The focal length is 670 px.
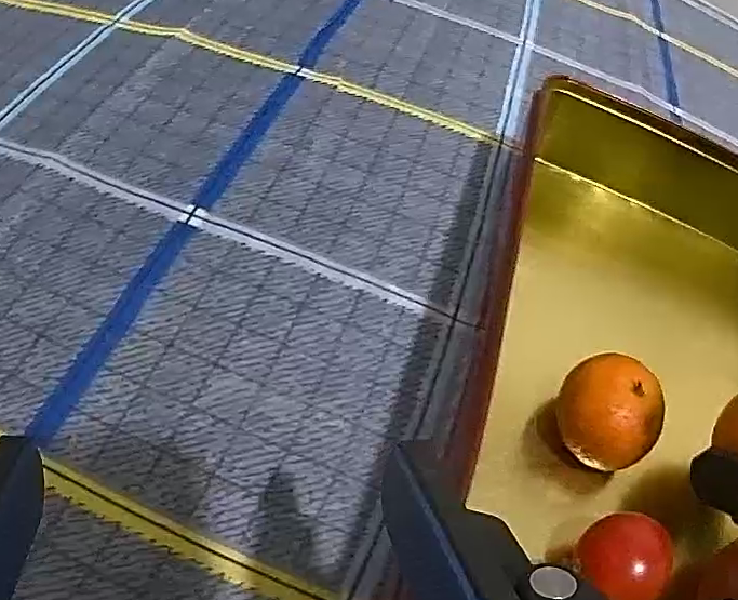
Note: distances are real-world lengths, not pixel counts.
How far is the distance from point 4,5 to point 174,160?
16.9 centimetres

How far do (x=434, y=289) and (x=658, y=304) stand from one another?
0.103 meters

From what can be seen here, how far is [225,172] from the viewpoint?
10.08 inches

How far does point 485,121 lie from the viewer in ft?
1.026

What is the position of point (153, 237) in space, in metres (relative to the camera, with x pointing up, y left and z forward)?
(0.023, 0.077, 0.229)

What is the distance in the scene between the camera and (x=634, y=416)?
0.194 m

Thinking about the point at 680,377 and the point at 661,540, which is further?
the point at 680,377

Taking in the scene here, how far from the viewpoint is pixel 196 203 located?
0.798 ft

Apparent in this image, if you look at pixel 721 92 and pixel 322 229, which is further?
pixel 721 92

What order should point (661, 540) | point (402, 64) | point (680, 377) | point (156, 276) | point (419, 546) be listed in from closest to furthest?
point (419, 546), point (661, 540), point (156, 276), point (680, 377), point (402, 64)

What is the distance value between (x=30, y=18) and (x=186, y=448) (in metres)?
0.257

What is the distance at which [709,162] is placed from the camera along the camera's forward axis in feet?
0.881

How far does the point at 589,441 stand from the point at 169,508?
0.127 metres

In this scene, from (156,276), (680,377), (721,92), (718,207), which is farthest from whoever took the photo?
(721,92)

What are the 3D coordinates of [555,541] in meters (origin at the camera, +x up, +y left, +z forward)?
(-0.074, -0.062, 0.194)

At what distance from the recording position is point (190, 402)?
7.69 inches

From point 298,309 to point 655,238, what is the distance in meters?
0.173

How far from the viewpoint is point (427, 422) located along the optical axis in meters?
0.210

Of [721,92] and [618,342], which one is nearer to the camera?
[618,342]

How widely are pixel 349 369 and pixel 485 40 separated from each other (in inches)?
9.42

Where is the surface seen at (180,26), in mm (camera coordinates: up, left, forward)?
(143, 93, 314)

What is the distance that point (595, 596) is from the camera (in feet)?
0.259

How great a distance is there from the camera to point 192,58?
0.977ft
